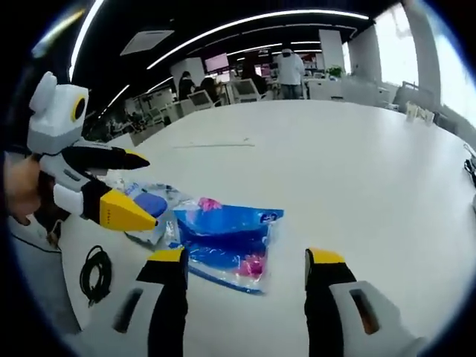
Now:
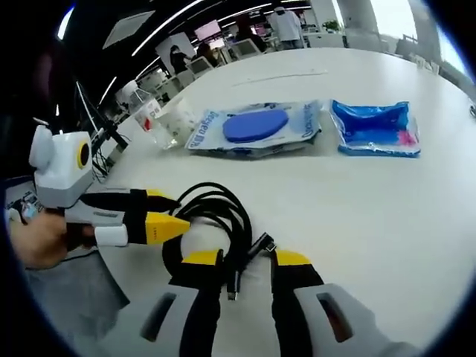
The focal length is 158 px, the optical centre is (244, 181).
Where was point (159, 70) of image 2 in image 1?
[170, 89]
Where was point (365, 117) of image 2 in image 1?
[200, 232]
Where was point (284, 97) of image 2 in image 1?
[189, 178]
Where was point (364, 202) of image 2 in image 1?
hidden
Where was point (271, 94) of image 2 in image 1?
[184, 171]
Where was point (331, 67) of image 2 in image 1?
[275, 133]
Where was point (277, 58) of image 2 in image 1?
[243, 113]
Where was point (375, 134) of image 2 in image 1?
[210, 252]
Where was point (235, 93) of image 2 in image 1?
[171, 158]
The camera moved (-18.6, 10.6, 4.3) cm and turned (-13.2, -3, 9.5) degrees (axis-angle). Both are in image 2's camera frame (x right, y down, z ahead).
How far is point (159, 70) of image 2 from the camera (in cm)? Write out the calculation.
In image 1: (170, 89)
Lens distortion: too large to triangulate
Depth ≈ 378.9 cm
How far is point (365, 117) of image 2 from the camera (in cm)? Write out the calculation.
In image 1: (200, 232)
Lens distortion: too large to triangulate
Depth ≈ 14.1 cm
